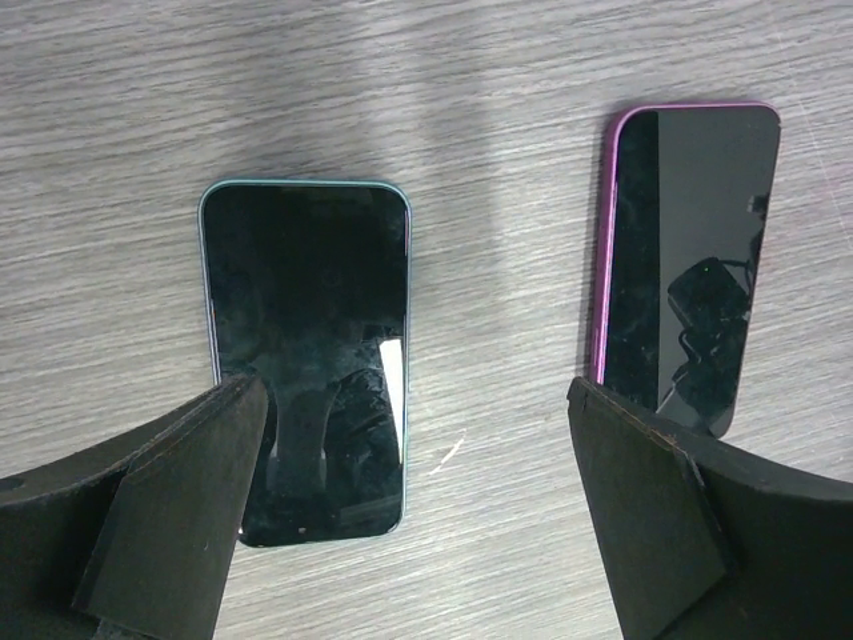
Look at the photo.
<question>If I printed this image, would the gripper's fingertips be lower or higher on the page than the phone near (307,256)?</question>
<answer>In the image, the gripper's fingertips appear lower than the phone near (307,256).</answer>
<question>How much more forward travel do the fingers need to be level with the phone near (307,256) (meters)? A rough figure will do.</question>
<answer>About 0.05 m along the axis.</answer>
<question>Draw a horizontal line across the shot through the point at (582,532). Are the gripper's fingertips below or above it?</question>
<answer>In the shot, the gripper's fingertips are above the point at (582,532).</answer>
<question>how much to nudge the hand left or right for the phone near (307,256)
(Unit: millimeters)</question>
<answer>Should be 38 mm left.</answer>
